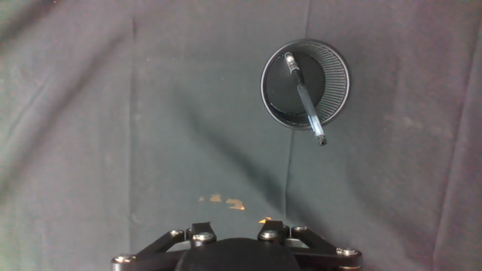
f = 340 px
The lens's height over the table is 437 mm.
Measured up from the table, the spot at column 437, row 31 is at 0 mm.
